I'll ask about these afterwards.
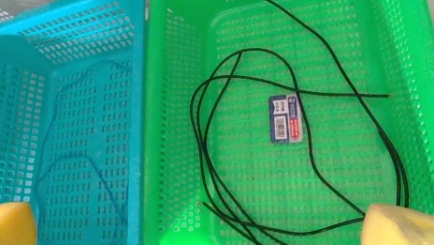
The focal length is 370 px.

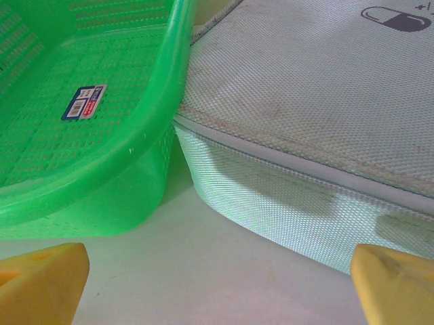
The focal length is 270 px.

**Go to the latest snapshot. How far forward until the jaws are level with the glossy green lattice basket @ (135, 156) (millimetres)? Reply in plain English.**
Around 18 mm to go.

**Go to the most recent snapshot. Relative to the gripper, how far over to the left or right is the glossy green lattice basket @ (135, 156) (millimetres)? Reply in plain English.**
Roughly 30 mm left.

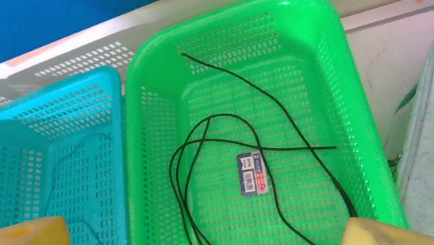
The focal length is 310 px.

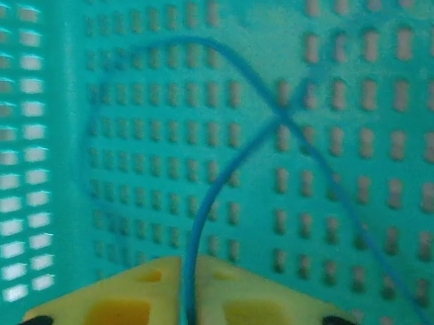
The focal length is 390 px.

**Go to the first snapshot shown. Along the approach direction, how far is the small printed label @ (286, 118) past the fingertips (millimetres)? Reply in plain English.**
Something like 283 mm.

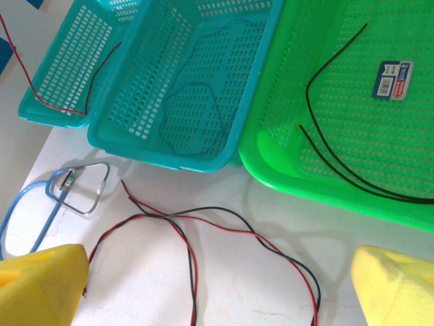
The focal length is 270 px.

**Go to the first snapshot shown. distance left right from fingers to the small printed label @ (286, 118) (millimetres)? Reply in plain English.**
Maybe 98 mm right.

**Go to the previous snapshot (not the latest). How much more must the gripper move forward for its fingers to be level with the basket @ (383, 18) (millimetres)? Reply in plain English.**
50 mm or so.

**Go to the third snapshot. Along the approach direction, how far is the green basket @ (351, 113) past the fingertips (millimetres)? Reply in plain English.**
199 mm from the fingertips.

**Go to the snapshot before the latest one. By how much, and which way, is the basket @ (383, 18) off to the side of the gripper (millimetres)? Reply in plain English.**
It's 58 mm right.

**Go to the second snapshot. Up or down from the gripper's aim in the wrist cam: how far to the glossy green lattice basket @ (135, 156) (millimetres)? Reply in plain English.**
Roughly 31 mm up.

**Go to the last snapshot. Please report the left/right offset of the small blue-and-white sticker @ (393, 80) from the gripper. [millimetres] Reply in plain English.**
214 mm right, more or less.

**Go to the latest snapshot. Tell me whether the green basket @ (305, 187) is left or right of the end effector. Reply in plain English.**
The green basket @ (305, 187)? right.

